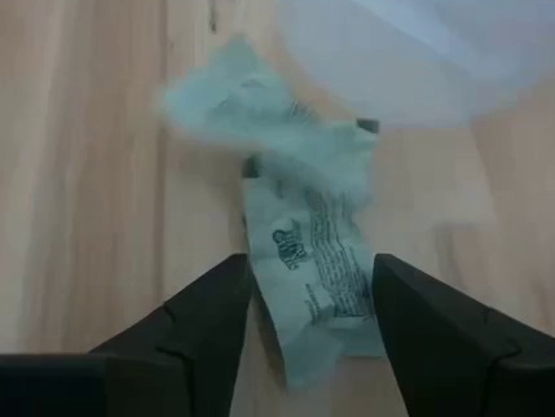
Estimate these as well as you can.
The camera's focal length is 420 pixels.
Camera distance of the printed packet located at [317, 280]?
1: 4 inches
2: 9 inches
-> 1
